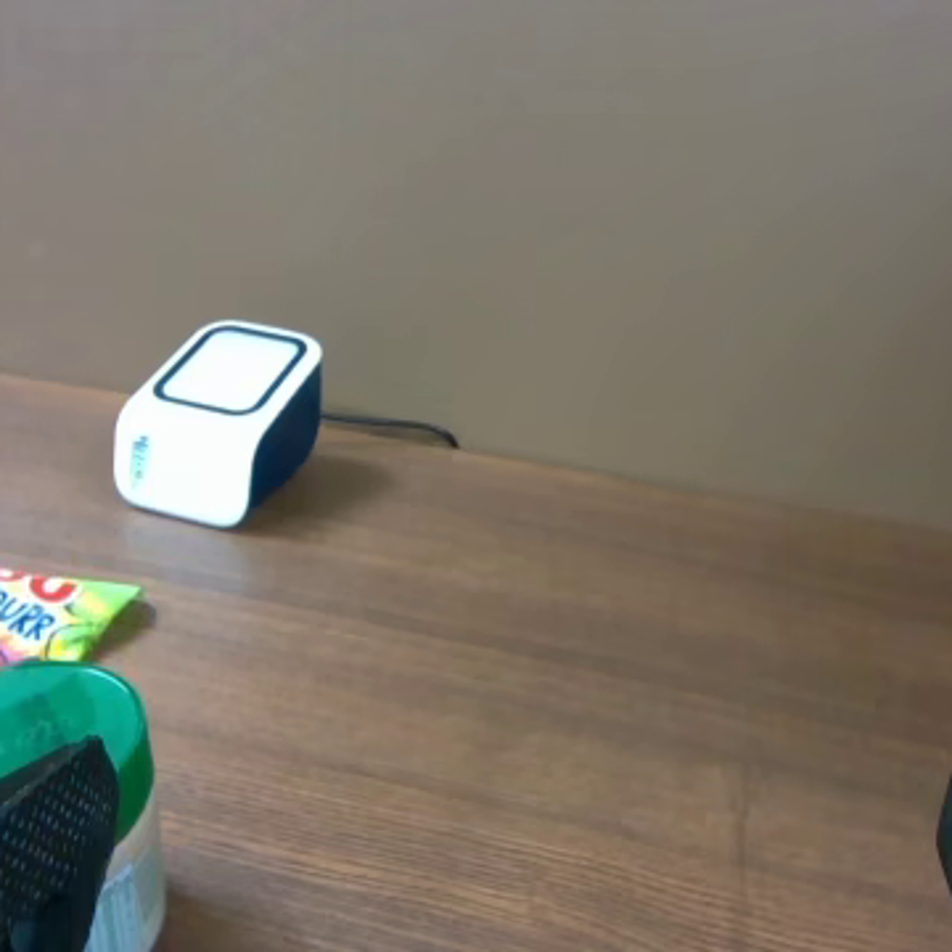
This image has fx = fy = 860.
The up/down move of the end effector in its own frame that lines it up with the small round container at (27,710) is 0.088 meters down.
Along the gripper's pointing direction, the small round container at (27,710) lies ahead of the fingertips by 0.116 meters.
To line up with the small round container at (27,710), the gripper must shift left.
